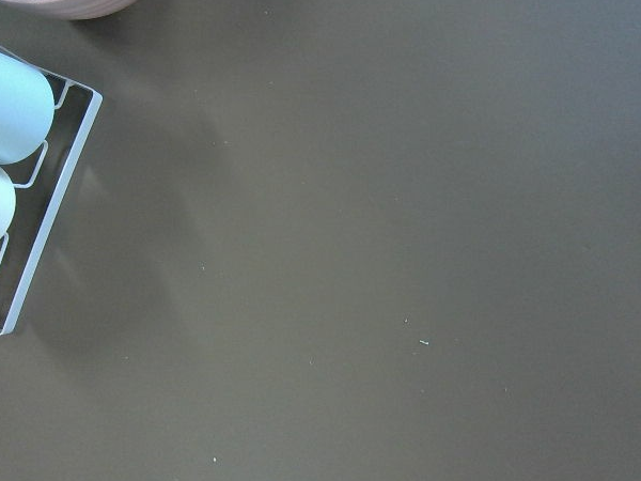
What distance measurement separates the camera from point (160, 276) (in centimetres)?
42.7

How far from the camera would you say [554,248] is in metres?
0.418

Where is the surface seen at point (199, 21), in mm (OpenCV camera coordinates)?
(-105, -190, 433)

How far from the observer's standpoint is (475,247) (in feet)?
1.379

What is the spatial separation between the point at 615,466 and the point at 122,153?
19.49 inches

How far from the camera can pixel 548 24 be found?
0.424 meters

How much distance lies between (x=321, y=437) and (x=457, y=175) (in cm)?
25.0

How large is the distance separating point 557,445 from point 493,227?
0.190 m

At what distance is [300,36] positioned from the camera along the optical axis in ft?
1.411

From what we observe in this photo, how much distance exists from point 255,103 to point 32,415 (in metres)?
0.333

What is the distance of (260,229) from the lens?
42.6cm

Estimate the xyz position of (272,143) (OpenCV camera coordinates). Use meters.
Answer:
(-0.041, -0.083, 0.428)

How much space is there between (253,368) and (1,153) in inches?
9.75

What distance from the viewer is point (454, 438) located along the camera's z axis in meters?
0.416

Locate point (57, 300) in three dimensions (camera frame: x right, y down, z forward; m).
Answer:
(-0.229, 0.052, 0.429)

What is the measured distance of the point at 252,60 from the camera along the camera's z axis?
16.95 inches

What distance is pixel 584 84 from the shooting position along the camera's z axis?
42.2cm

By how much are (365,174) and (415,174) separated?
42 millimetres
